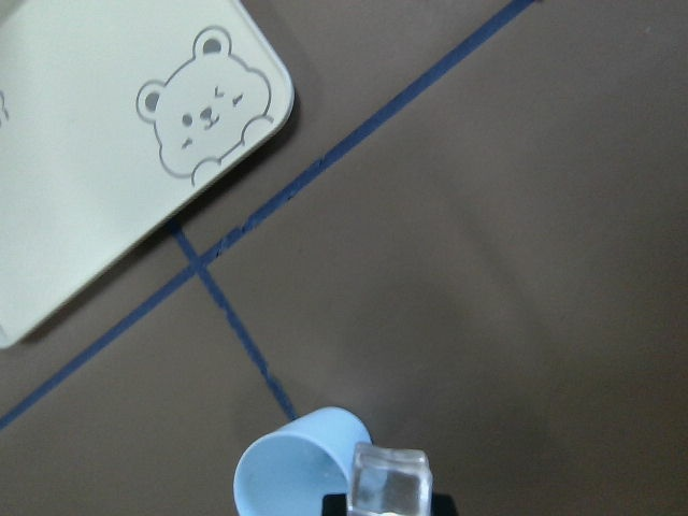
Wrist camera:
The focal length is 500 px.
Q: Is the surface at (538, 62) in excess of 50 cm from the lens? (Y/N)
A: N
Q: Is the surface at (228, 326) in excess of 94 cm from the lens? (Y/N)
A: N
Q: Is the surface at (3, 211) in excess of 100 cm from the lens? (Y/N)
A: N
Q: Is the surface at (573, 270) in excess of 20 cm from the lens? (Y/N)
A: Y
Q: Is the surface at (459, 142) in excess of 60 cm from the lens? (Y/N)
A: N
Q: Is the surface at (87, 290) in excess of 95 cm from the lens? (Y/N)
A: N
